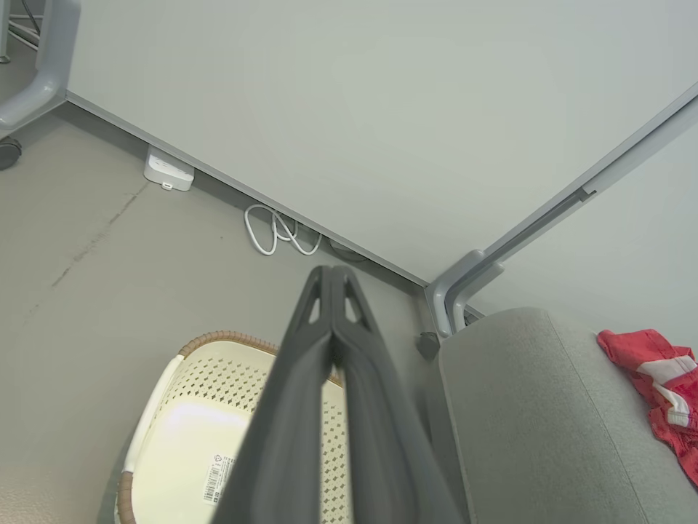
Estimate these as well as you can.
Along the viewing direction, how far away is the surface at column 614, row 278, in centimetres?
96.7 cm
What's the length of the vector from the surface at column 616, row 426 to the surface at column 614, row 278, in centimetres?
64.9 cm
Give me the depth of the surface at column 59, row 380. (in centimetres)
43.2 cm
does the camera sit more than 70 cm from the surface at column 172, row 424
no
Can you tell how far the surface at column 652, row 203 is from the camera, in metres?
0.798 m
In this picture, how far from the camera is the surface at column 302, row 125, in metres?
0.680 m
